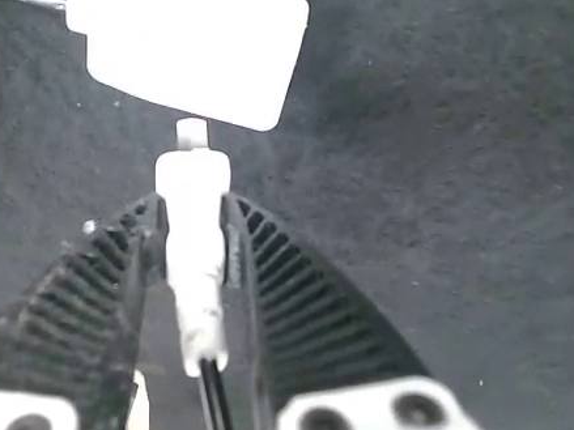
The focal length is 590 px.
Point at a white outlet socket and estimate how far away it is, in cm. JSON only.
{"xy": [191, 42], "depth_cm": 13.6}
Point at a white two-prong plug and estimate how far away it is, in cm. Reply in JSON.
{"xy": [191, 174], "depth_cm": 13.2}
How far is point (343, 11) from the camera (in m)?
0.143
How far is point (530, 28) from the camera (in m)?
0.139
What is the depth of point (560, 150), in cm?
15.7
